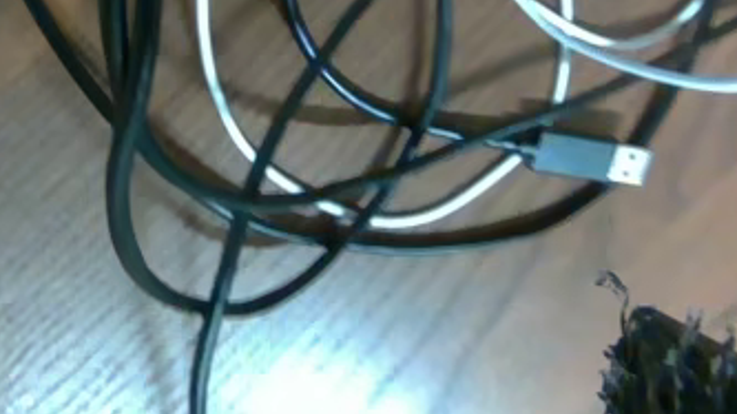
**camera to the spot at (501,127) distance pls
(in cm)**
23.9 centimeters

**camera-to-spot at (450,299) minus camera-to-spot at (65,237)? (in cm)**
5.4 centimeters

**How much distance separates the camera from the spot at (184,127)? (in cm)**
20.7 centimeters

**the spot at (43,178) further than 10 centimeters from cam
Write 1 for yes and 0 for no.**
1

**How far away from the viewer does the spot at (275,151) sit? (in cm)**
21.7 centimeters

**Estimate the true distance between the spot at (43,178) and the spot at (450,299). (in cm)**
14.0 centimeters

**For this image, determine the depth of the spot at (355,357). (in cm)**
24.8 centimeters

